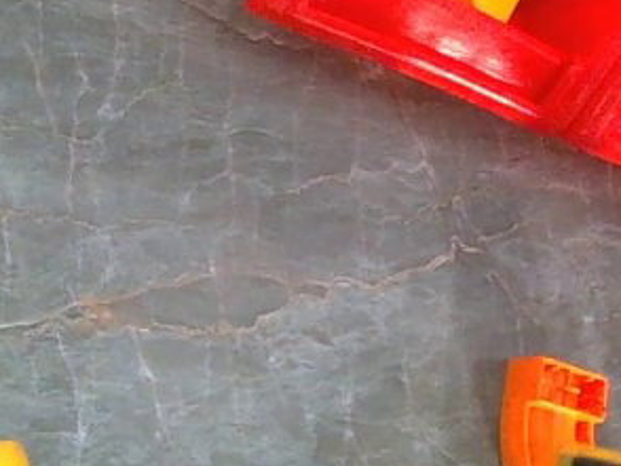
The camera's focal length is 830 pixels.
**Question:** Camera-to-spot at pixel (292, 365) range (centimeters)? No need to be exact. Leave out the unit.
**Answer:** 25

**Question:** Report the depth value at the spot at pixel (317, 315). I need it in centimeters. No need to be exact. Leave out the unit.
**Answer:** 26

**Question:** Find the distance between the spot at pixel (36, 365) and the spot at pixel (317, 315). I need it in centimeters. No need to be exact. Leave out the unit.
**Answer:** 8

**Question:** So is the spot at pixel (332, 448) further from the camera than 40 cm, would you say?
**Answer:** nope

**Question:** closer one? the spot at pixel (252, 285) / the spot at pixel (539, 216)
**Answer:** spot at pixel (252, 285)

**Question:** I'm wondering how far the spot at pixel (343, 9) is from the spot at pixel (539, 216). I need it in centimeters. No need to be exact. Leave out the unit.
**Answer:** 12

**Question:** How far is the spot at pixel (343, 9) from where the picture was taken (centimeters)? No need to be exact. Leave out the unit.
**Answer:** 24

